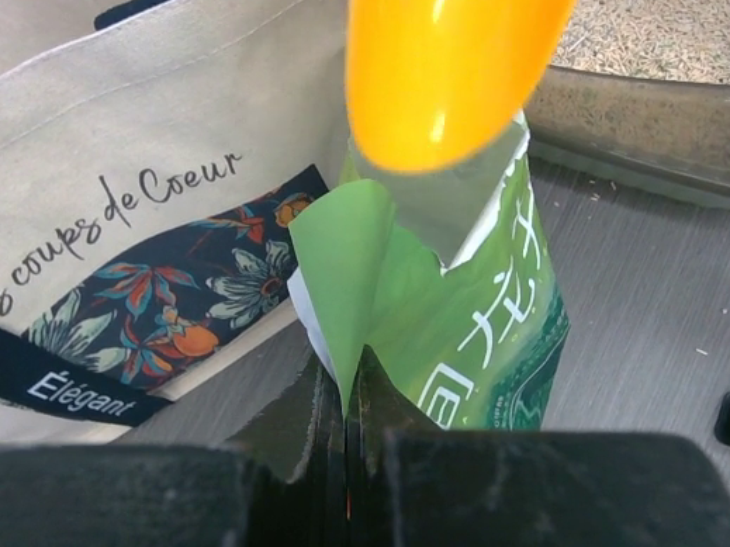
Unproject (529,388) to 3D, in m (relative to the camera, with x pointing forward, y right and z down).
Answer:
(0.248, 0.074, 0.052)

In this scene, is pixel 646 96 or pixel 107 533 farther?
pixel 646 96

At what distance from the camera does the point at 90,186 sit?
260mm

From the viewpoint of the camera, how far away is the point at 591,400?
14.59 inches

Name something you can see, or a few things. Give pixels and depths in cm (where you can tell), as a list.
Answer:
- green pouch [502, 325]: 21.0 cm
- cream tote bag [87, 128]: 23.8 cm
- dark band [31, 367]

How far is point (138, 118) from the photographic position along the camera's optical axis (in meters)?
0.237

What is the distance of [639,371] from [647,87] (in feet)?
0.595

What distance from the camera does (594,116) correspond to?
0.338 m

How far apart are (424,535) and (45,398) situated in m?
0.348

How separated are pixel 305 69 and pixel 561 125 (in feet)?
0.615

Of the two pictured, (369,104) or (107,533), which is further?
(369,104)

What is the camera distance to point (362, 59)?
0.466 ft

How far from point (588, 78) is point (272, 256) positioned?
0.216 metres

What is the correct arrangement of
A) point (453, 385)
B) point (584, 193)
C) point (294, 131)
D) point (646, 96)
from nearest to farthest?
point (453, 385)
point (294, 131)
point (646, 96)
point (584, 193)

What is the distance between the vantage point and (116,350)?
1.083 ft

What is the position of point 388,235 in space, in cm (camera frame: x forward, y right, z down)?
(13.3, 0.6, -0.9)

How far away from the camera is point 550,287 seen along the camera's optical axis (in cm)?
23.0

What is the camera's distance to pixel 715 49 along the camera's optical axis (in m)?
0.419
